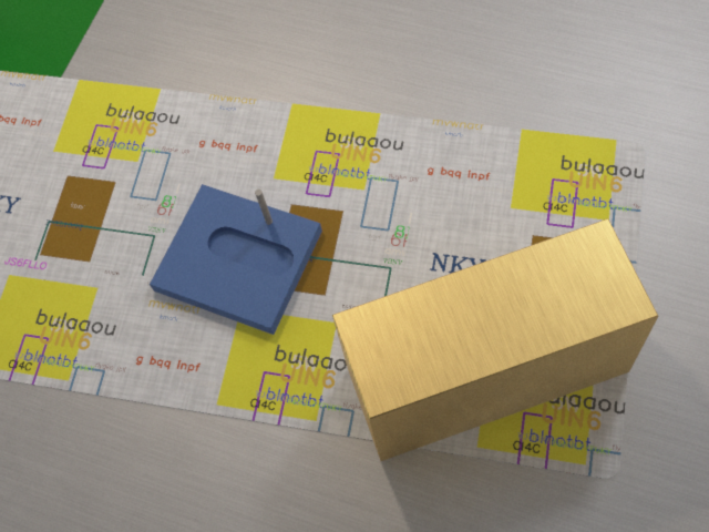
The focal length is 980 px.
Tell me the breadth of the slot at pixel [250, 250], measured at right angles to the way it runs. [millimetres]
~27 mm
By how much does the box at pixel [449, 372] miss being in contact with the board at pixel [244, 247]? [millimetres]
~66 mm
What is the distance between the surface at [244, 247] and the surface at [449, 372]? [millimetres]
~243 mm
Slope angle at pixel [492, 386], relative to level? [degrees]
~90 degrees
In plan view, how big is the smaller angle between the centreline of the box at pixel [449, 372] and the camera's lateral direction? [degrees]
~19 degrees
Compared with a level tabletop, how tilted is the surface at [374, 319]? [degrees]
~0 degrees
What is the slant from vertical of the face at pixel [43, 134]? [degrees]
~90 degrees
